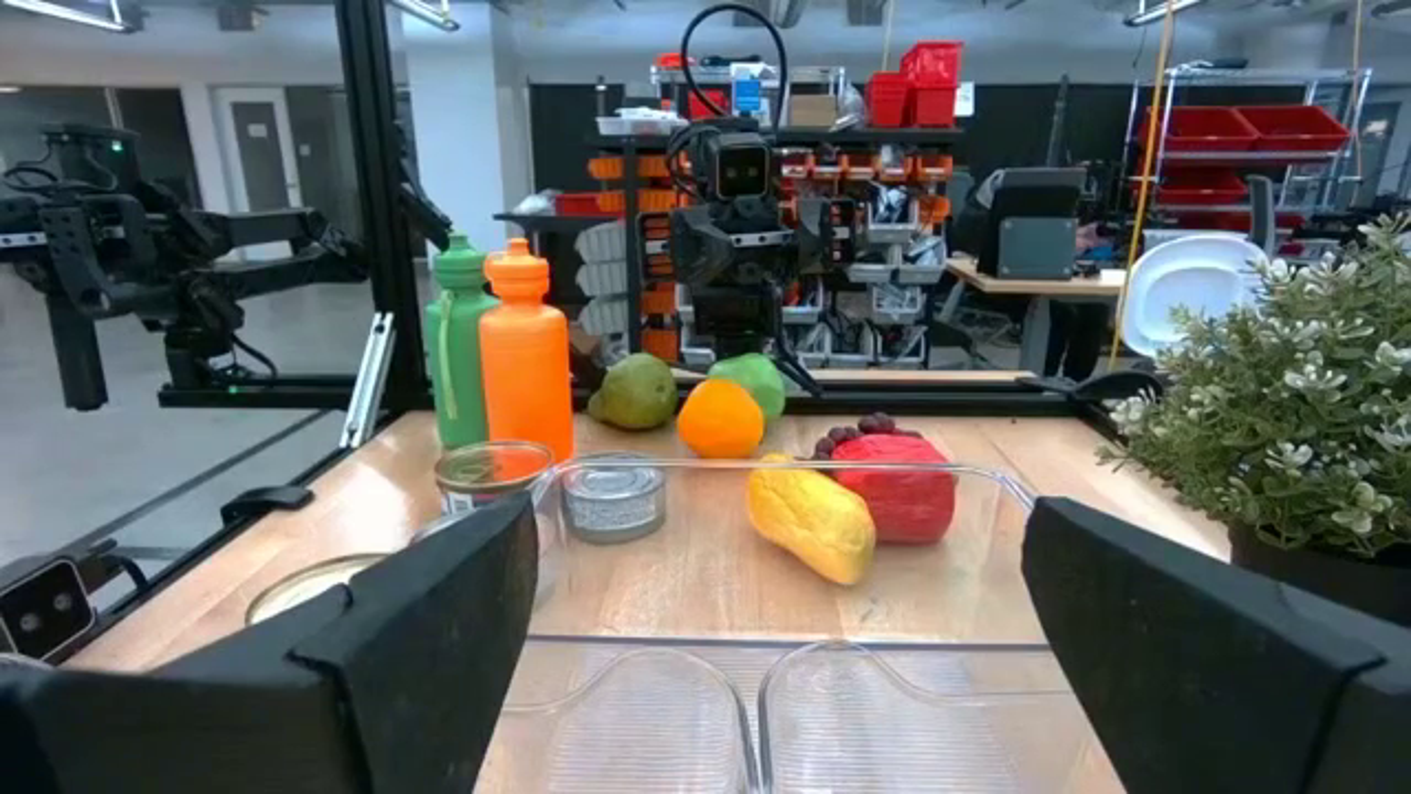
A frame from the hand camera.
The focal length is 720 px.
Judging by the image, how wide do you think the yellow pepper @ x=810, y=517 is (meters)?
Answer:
about 0.052 m
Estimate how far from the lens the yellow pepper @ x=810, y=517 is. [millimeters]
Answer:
about 451 mm
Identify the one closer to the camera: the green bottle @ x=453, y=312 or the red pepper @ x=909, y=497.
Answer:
the red pepper
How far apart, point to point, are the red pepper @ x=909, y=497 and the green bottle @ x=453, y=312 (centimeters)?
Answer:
about 40.9 cm
